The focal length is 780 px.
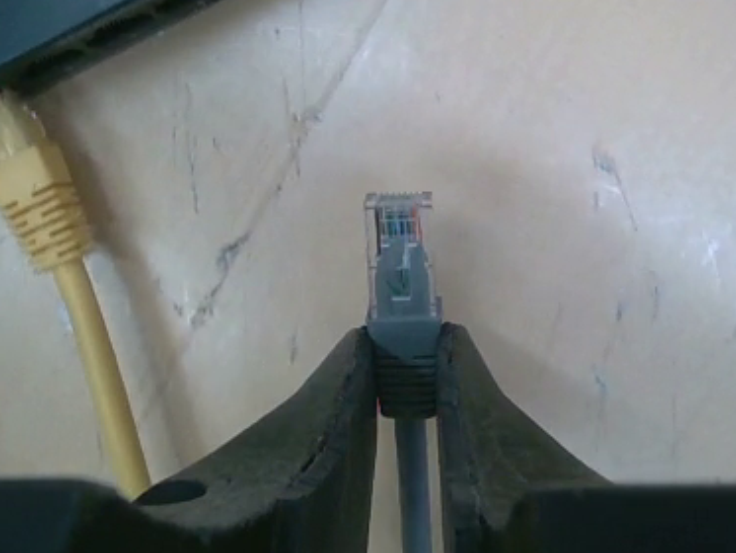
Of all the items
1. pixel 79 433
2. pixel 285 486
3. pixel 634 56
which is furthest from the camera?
pixel 79 433

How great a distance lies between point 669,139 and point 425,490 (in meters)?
0.087

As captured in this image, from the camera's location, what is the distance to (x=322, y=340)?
0.170 metres

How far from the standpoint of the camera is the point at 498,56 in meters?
0.158

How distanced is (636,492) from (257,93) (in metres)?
0.142

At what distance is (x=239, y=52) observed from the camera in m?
0.162

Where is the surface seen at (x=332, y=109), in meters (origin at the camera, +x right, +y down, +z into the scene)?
(-0.007, -0.035, 0.162)

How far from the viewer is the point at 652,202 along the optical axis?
0.160 metres

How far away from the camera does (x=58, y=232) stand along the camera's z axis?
15.6cm

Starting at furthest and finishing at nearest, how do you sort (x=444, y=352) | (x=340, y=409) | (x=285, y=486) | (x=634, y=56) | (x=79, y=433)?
(x=79, y=433), (x=634, y=56), (x=444, y=352), (x=340, y=409), (x=285, y=486)

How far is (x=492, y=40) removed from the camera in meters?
0.157

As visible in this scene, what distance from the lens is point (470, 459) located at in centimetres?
8.5

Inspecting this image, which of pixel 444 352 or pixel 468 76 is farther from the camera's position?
pixel 468 76

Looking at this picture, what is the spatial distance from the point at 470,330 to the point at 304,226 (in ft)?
0.137

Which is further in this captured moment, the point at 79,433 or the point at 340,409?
the point at 79,433

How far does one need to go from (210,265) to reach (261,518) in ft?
0.367

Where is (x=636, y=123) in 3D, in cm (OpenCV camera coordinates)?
(5.6, -3.2, 15.7)

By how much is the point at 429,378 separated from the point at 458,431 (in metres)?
0.045

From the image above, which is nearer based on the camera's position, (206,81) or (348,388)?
(348,388)

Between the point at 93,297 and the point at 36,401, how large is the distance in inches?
1.27

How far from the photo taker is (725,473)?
168 mm

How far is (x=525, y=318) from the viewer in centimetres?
16.6

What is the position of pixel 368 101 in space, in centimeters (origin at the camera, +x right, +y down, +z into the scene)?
(0.0, -3.6, 16.1)
